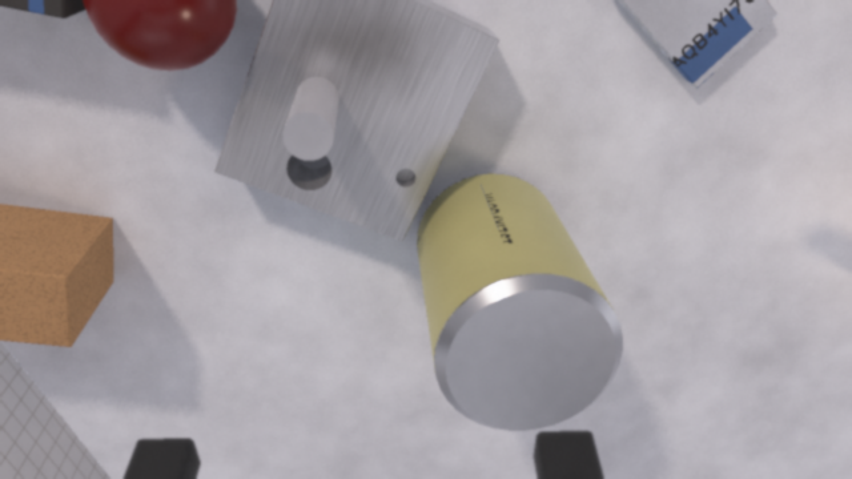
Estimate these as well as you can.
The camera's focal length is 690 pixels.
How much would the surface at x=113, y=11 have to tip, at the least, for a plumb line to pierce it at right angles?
About 23 deg.

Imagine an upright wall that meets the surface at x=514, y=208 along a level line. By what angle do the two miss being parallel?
About 0 deg.

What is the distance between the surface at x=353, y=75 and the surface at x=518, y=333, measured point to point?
About 13 cm.

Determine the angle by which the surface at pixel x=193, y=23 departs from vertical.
About 53 deg.

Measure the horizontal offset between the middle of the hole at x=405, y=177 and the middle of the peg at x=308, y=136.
About 5 cm.

